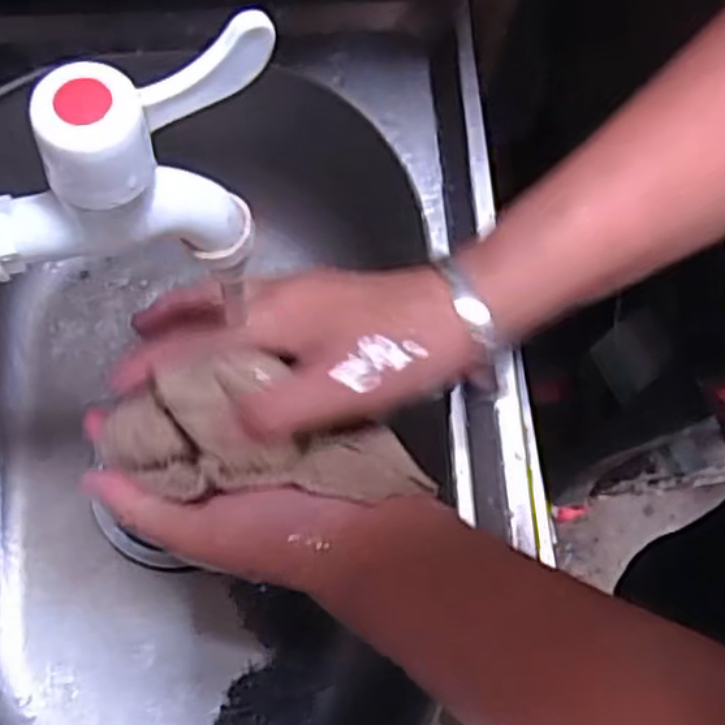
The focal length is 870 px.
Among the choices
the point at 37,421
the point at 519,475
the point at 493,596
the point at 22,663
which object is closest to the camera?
the point at 493,596

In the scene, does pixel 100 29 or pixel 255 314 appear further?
pixel 100 29

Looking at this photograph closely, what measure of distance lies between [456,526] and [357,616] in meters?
0.051

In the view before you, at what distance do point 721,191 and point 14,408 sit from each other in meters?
0.402

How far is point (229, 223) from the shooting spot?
264mm

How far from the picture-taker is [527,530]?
1.270 ft

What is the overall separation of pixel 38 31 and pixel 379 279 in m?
0.269

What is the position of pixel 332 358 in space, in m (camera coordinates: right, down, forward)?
(-0.012, -0.001, 0.329)

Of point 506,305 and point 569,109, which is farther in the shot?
point 569,109

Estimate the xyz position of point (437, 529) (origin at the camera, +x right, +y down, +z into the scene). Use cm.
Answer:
(2.8, 6.4, 33.0)

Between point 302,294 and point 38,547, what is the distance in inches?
10.59

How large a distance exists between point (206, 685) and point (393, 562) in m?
0.221

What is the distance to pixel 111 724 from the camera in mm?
466

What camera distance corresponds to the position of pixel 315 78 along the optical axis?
0.487 meters

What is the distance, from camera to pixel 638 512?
1.174 meters

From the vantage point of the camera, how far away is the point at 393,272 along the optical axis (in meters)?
0.351

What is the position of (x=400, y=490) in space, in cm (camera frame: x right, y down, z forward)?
(1.4, 5.1, 34.2)

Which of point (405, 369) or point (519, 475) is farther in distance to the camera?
point (519, 475)

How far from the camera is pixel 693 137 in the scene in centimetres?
31.7

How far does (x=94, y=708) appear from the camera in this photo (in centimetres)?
46.9

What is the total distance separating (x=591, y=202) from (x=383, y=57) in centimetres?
20.5

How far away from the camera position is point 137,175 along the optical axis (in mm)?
222

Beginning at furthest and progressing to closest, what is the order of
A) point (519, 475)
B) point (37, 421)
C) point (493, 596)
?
point (37, 421) > point (519, 475) > point (493, 596)
